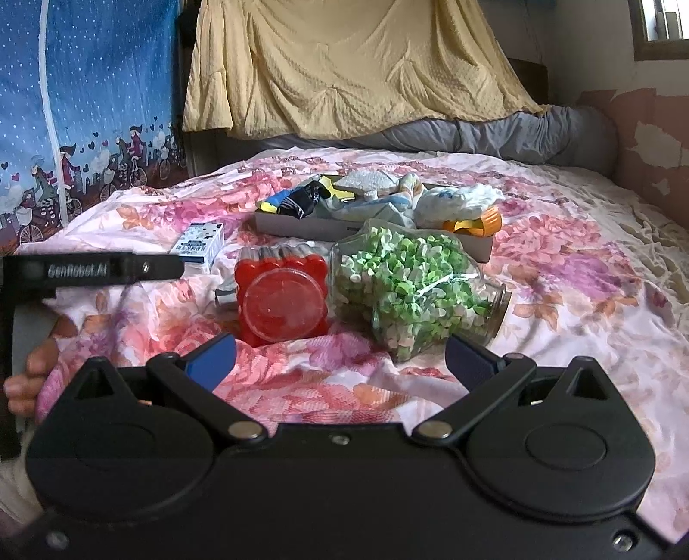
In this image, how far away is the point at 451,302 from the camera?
218 mm

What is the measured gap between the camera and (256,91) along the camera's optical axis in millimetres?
1139

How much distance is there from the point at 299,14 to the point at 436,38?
658 mm

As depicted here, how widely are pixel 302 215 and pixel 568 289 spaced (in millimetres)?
355

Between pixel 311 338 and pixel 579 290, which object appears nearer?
pixel 311 338

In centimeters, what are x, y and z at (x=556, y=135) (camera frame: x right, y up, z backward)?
(76.9, 55.0, -91.0)

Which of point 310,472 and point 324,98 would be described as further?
point 324,98

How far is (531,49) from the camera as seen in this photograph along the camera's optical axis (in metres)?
1.225

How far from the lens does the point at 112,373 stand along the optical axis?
70 mm

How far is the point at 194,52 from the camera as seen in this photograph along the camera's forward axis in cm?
97.1

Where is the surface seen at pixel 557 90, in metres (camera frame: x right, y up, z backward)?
(1.157, 1.067, -1.247)

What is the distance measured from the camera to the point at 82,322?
0.246 m

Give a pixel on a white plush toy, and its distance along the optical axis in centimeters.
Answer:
(459,200), 32.5 centimeters

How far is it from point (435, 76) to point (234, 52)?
0.861 meters

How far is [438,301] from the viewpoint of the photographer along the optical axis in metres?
0.219

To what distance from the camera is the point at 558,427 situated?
54 mm

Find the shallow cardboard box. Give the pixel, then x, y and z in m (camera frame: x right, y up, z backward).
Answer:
(302, 226), at (-0.061, 0.078, -0.428)

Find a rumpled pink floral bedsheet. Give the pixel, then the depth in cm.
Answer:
[560, 267], 36.8 cm

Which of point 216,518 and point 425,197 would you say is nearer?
point 216,518

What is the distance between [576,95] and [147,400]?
189.1 centimetres
